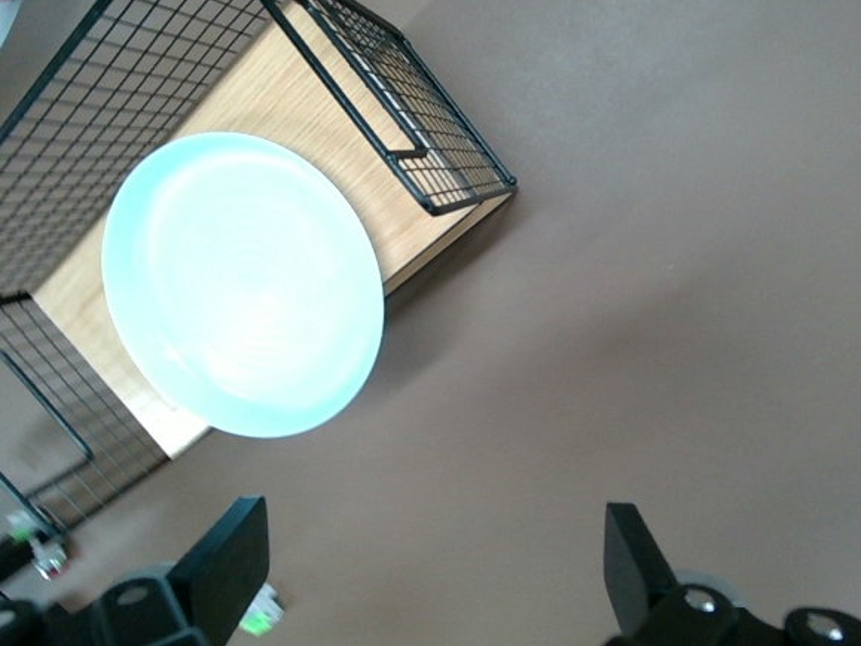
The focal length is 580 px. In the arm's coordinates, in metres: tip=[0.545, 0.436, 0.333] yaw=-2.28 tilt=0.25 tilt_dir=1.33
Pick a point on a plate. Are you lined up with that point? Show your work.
Plate: at (240, 285)
Spot straight below the gripper: (553, 283)
Offset right in the image: about -0.182 m
Offset up in the image: about 0.027 m
Image right, in the arm's axes = (cos(yaw), sin(yaw)) = (cos(-2.28), sin(-2.28)) = (-0.651, -0.759)
Image up, in the arm's axes = (-sin(yaw), cos(yaw)) = (0.759, -0.651)
Move = offset right * image right + offset up * image up = -0.182 * (-0.651, -0.759) + 0.027 * (0.759, -0.651) = (0.139, 0.121) m
New position = tip + move = (0.545, 0.436) + (0.139, 0.121) = (0.684, 0.557) m
Length of the move = sqrt(0.139^2 + 0.121^2) = 0.184 m
Lined up (within 0.02 m)? 0.184 >= 0.02, so no
